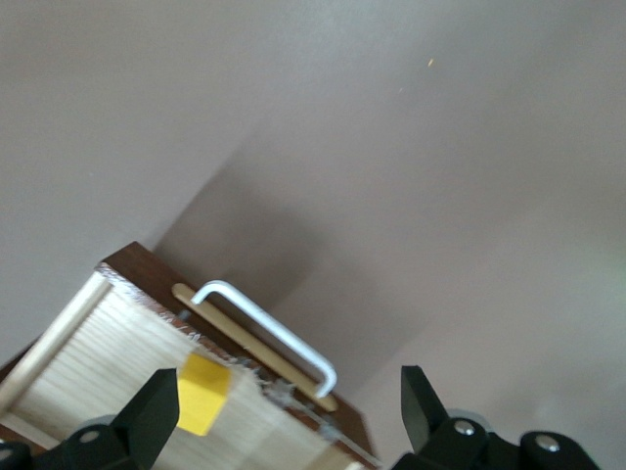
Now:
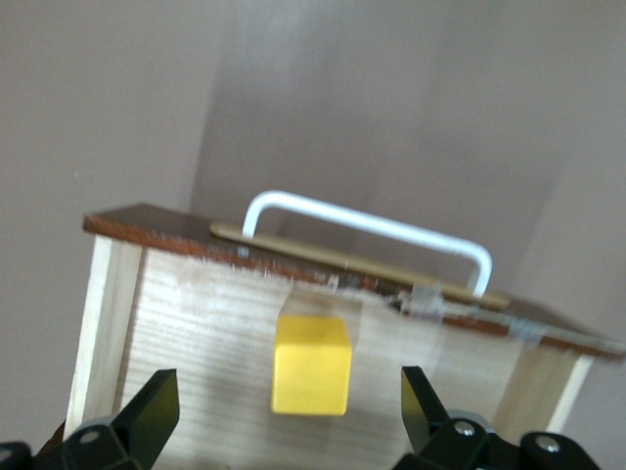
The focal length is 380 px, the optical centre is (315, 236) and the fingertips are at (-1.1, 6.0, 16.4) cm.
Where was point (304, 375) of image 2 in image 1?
[189, 403]
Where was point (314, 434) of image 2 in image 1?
[177, 438]
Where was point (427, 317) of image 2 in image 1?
[276, 402]
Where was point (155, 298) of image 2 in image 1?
[112, 305]
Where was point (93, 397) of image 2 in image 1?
[39, 358]
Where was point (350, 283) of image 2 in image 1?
[242, 363]
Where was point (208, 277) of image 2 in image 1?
[156, 309]
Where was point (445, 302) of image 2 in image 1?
[291, 397]
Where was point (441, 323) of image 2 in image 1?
[282, 409]
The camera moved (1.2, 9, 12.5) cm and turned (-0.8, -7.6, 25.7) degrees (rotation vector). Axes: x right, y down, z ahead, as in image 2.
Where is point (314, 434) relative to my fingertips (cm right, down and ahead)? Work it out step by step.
Same point in image 1: (177, 438)
Lens distortion: small, but there's too little parallax to triangulate reliably
Depth ≈ 30.4 cm
Right of the camera ≈ -0.1 cm
Down from the camera ≈ 16.0 cm
From the fingertips = (right, down, depth) − fingertips = (-0.1, 16.0, 30.4) − (-1.1, 6.0, 16.4) = (1.0, 10.0, 14.0) cm
Between the fingers? no
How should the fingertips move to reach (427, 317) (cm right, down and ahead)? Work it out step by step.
Same point in image 1: (276, 402)
Lens distortion: small
Corrected for the turn = (276, 402) rotated by (0.8, 7.6, -25.7) degrees = (400, 387)
Shift in y = 387 − 317 = 70 px
Pixels from centre = 387 − 236 = 151 px
Depth = (focal length × move down − pixels from centre × move ahead) ÷ shift = (380 × 9 − 151 × 12.5) ÷ 70 = (3420 − 1887.5) ÷ 70 = 1532.5 ÷ 70 = 21.9 cm
Right of the camera = (x − centre x) × depth ÷ focal length = (427 − 315) × 21.9 ÷ 380 = 6.5 cm
Down from the camera = (y − centre y) × depth ÷ focal length = (317 − 236) × 21.9 ÷ 380 = 4.7 cm
From the fingertips = (right, down, depth) − fingertips = (6.5, 4.7, 21.9) − (-1.1, 6.0, 16.4) = (7.6, -1.3, 5.5) cm
Between the fingers? no
